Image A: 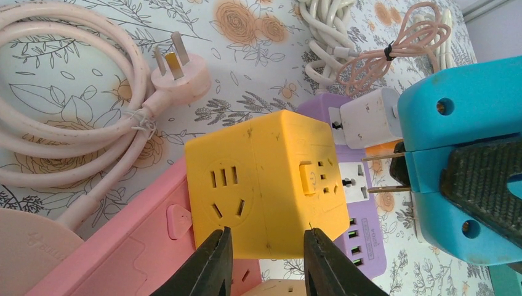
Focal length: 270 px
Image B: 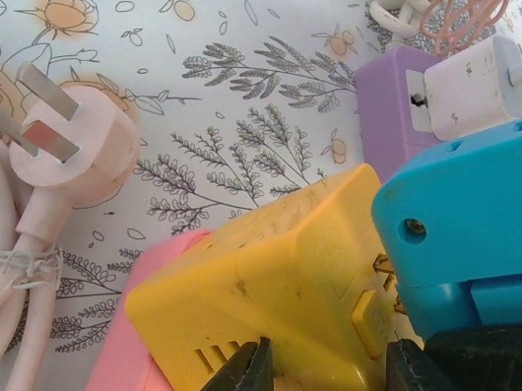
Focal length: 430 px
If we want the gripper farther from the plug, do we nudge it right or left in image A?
right
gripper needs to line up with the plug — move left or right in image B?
left
